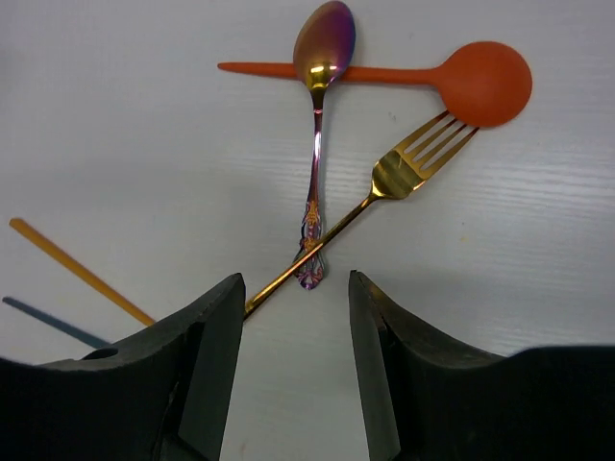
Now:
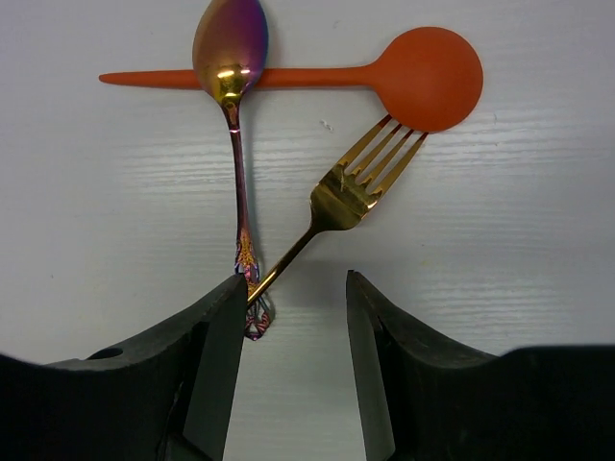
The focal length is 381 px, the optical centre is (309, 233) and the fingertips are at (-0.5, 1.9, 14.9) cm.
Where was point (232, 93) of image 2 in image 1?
[320, 84]
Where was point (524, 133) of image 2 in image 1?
[564, 137]
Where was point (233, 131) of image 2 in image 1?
[317, 112]
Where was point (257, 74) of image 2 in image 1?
[342, 70]
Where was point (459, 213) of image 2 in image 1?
[498, 199]
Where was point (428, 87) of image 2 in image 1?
[482, 90]
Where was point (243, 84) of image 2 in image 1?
[330, 78]
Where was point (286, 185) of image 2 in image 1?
[354, 162]
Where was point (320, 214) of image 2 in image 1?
[378, 184]
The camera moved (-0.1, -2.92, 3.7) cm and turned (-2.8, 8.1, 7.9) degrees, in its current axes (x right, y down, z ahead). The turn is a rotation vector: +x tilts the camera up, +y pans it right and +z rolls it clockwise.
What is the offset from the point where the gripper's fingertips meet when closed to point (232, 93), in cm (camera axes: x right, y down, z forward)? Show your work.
Match in image 1: (320, 84)
Lens distortion: small
Without the rotation = (320, 84) rotated by (2.8, -8.1, -7.9) degrees = (243, 64)
Parallax in y = 64 - 93 = -29 px
Pixels from centre = 64 - 233 = -169 px
Depth = (focal length · move down - pixels from centre · move ahead) / parallax = (381 · (-2.92) - (-169) · 3.7) / (-29) = (-1112.52 - (-625.3)) / (-29) = -487.22 / (-29) = 16.8 cm
Right of the camera = (x - centre x) · depth / focal length = (232 - 309) · 16.8 / 381 = -3.4 cm
Down from the camera = (y - centre y) · depth / focal length = (93 - 233) · 16.8 / 381 = -6.2 cm
From the fingertips = (right, down, depth) - fingertips = (-3.4, -6.2, 16.8) - (-0.5, 1.9, 14.9) = (-2.9, -8.1, 1.9) cm
Would the fingertips close on that exact spot? no
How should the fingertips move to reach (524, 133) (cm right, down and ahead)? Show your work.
Match in image 1: (564, 137)
Lens distortion: small
Without the rotation = (564, 137) rotated by (2.8, -8.1, -7.9) degrees = (480, 96)
Parallax in x = 480 - 524 = -44 px
Pixels from centre = 480 - 309 = 171 px
Depth = (focal length · move right - pixels from centre · move ahead) / parallax = (381 · (-0.1) - 171 · 3.7) / (-44) = (-38.1 - 632.7) / (-44) = -670.8 / (-44) = 15.2 cm
Right of the camera = (x - centre x) · depth / focal length = (524 - 309) · 15.2 / 381 = 8.6 cm
Down from the camera = (y - centre y) · depth / focal length = (133 - 233) · 15.2 / 381 = -4.0 cm
From the fingertips = (right, down, depth) - fingertips = (8.6, -4.0, 15.2) - (-0.5, 1.9, 14.9) = (9.1, -5.9, 0.3) cm
Would the fingertips close on that exact spot? no
